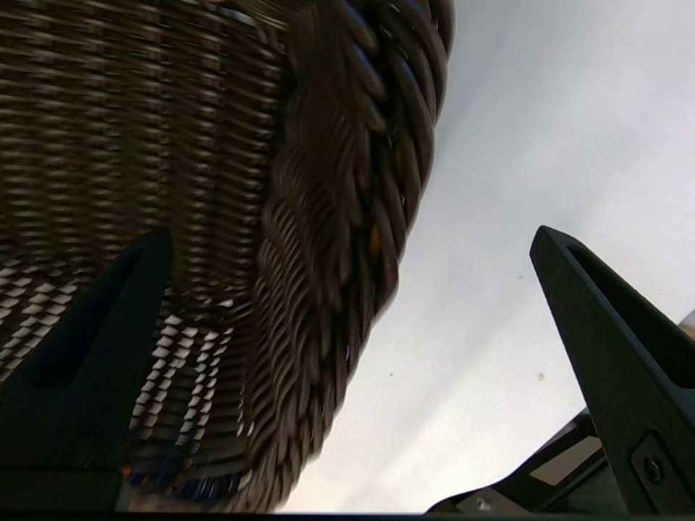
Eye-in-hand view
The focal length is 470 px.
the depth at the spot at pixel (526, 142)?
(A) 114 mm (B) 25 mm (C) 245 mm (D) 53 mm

(C)

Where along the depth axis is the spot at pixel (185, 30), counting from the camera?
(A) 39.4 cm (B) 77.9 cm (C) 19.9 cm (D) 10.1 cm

(C)

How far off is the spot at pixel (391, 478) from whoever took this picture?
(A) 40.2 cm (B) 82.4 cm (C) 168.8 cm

(A)

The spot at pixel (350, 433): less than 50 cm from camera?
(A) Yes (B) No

(A)

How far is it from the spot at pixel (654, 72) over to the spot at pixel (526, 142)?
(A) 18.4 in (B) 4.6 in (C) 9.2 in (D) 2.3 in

(D)

